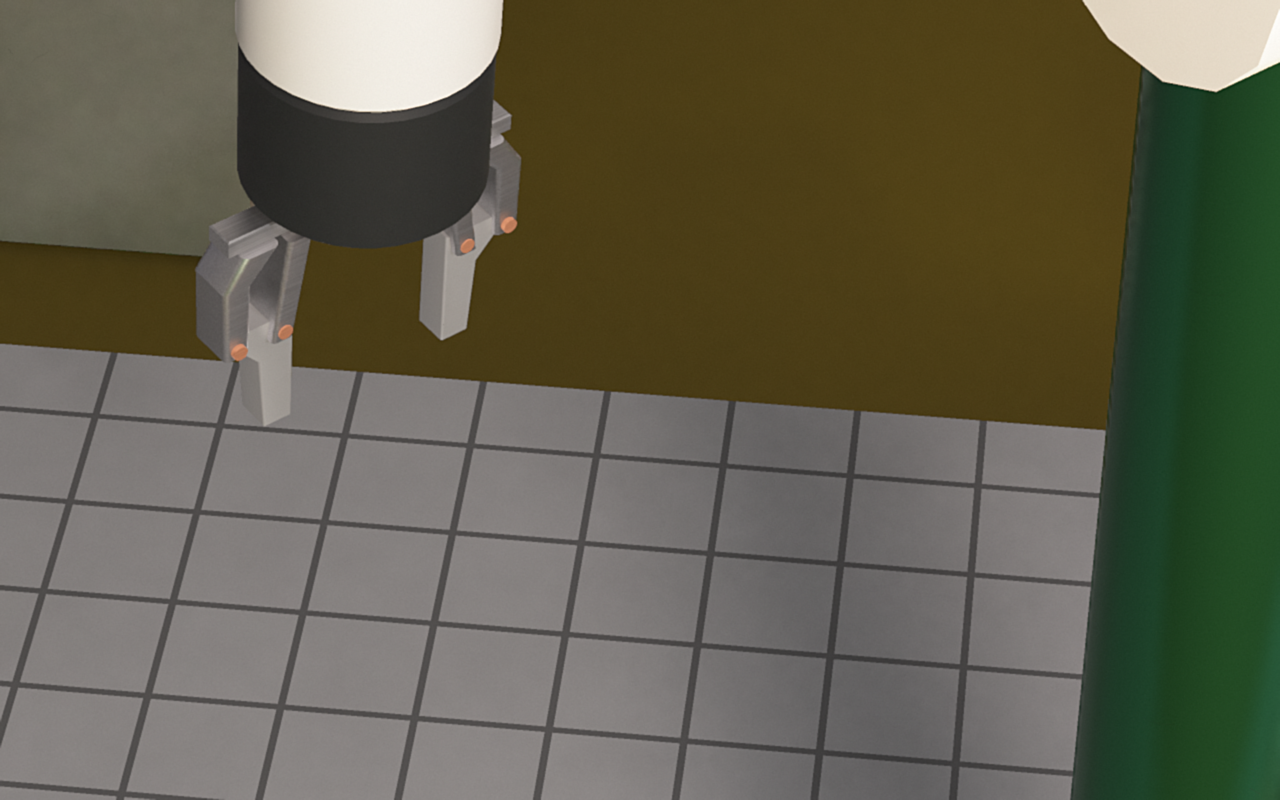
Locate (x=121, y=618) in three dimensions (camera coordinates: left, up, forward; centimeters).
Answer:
(16.8, -7.1, 146.0)

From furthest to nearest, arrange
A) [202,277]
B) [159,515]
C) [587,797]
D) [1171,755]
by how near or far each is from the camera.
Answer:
[159,515]
[587,797]
[202,277]
[1171,755]

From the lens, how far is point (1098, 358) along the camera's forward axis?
8.314 feet

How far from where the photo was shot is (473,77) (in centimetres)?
118.0

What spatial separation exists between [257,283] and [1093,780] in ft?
1.148

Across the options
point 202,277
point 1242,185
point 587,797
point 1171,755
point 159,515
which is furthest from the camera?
point 159,515

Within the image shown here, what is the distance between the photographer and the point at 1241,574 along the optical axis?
0.908m

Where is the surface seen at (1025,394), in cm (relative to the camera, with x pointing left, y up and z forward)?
(-21.4, 0.3, 251.1)

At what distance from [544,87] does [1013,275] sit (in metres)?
0.322

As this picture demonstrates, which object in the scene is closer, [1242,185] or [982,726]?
[1242,185]

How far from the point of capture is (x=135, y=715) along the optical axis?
1.428 metres

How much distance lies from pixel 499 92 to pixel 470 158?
1514 mm

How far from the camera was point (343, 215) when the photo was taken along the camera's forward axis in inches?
47.07

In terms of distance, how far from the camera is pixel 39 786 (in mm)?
1405

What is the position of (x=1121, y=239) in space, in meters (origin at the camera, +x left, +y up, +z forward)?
(-0.278, 0.093, 2.612)

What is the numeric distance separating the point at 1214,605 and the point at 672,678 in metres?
0.540

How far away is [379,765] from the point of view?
4.634 feet

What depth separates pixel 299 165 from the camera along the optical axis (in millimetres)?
1188

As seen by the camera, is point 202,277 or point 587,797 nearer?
point 202,277

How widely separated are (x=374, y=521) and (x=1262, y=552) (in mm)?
627

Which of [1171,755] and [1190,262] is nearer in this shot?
[1190,262]

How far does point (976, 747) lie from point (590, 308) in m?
1.162

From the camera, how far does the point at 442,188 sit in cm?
119.9
